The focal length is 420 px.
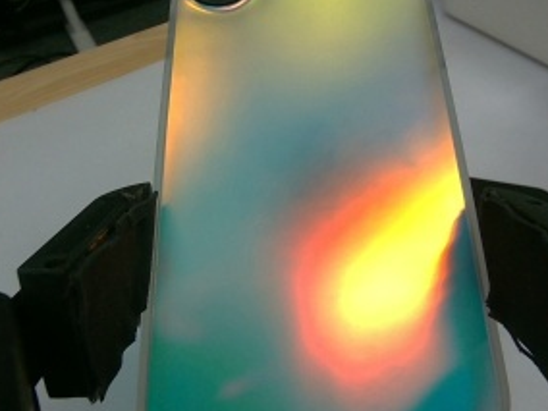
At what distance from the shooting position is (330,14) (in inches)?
4.09

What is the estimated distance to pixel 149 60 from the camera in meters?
0.417

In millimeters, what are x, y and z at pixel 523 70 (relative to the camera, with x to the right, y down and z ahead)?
(212, -115, 350)

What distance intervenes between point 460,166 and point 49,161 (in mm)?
303

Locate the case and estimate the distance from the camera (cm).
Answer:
[311, 205], 8.6 cm

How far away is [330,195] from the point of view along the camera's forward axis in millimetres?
87

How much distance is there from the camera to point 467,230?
0.278ft

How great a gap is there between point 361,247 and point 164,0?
195.3 cm

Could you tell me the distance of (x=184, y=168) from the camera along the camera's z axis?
8.9 centimetres

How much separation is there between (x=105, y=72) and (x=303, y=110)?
0.376m

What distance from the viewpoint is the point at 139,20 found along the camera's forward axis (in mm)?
1675

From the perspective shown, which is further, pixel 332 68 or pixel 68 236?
pixel 332 68

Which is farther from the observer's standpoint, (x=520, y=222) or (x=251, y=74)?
(x=251, y=74)

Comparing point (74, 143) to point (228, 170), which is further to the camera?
point (74, 143)

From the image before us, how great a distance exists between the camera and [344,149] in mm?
91

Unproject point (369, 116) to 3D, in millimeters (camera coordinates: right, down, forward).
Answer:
(21, -20, 94)

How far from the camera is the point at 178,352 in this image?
0.080 m

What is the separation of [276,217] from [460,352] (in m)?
0.044
